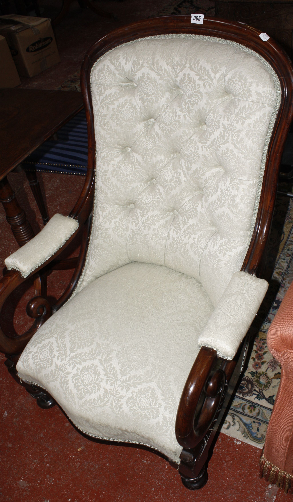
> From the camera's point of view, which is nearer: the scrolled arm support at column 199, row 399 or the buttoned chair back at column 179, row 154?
scrolled arm support
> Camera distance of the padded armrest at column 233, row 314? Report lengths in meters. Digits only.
1.25
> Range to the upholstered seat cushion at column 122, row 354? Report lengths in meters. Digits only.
1.39
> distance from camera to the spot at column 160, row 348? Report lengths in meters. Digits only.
1.38
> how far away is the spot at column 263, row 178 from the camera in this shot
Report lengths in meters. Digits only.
1.34
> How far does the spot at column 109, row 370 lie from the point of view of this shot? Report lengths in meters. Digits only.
1.37
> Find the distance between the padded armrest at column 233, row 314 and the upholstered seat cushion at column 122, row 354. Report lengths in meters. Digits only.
0.33
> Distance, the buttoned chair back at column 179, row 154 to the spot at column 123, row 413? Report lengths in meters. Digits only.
0.71
